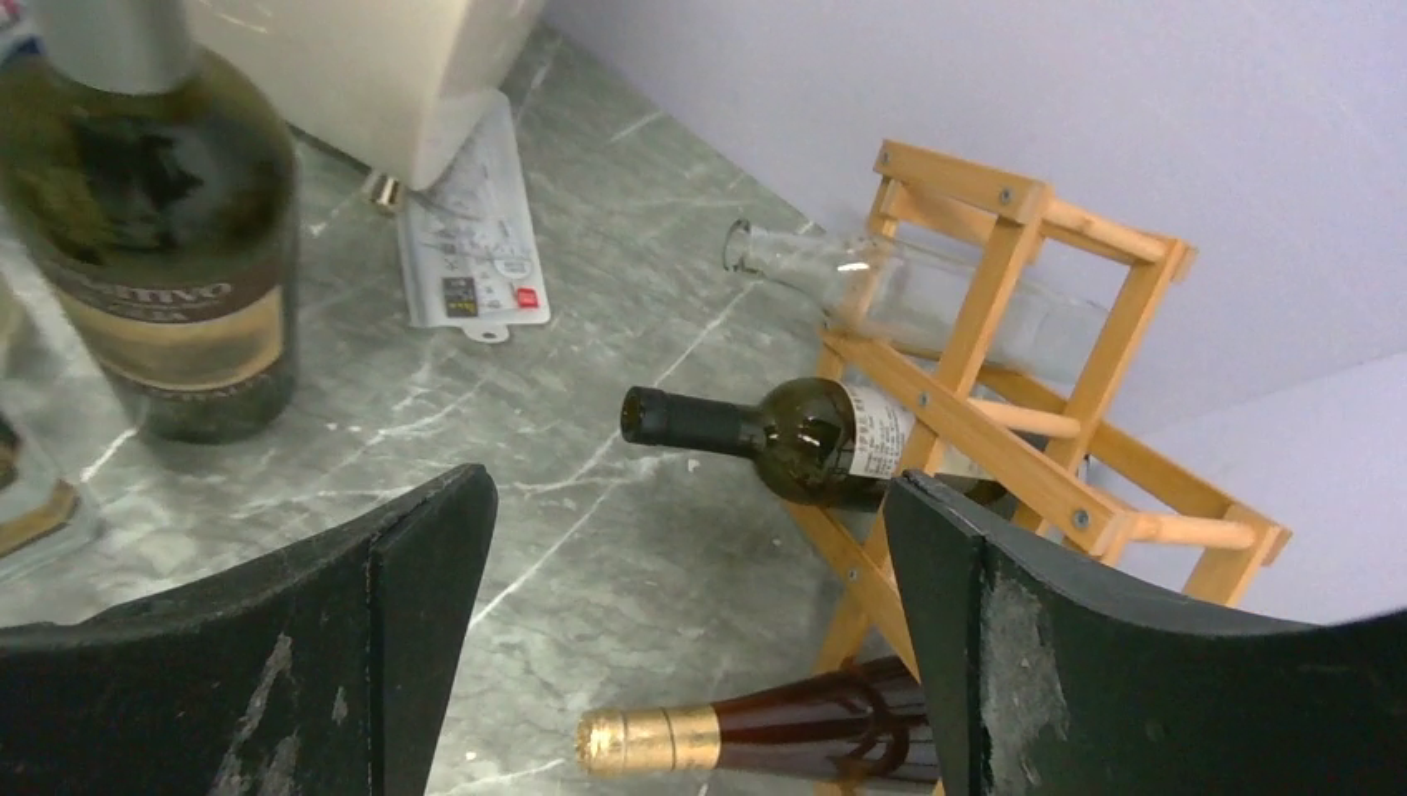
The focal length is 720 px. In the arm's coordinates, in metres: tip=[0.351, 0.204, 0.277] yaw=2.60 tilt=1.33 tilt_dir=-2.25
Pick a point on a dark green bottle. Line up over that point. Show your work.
Dark green bottle: pixel (148, 173)
Going straight down, the gripper lands at: (458, 623)
Offset right in the picture ~ -0.123 m
Offset up in the picture ~ 0.080 m
Picture right, in the arm's axes = (cos(yaw), sin(yaw)) = (cos(2.60), sin(2.60)) = (-0.857, 0.516)
Picture up, in the arm's axes = (-sin(yaw), cos(yaw)) = (-0.516, -0.857)
Move = offset right * picture right + offset up * picture up = -0.123 * (-0.857, 0.516) + 0.080 * (-0.516, -0.857) = (0.064, -0.132) m
New position = tip + move = (0.351, 0.204) + (0.064, -0.132) = (0.415, 0.072) m
Distance to move = sqrt(0.064**2 + (-0.132)**2) = 0.147 m
Lined up before the move (within 0.02 m)? 0.147 >= 0.02, so no
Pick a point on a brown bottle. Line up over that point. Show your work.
Brown bottle: pixel (833, 728)
Going straight down, the gripper lands at: (458, 623)
Offset right in the picture ~ 0.173 m
Offset up in the picture ~ -0.050 m
Picture right, in the arm's axes = (cos(yaw), sin(yaw)) = (cos(2.60), sin(2.60)) = (-0.857, 0.516)
Picture up, in the arm's axes = (-sin(yaw), cos(yaw)) = (-0.516, -0.857)
Move = offset right * picture right + offset up * picture up = 0.173 * (-0.857, 0.516) + (-0.050) * (-0.516, -0.857) = (-0.122, 0.132) m
New position = tip + move = (0.351, 0.204) + (-0.122, 0.132) = (0.229, 0.336) m
Distance to move = sqrt((-0.122)**2 + 0.132**2) = 0.180 m
Lined up before the move (within 0.02 m)? 0.180 >= 0.02, so no
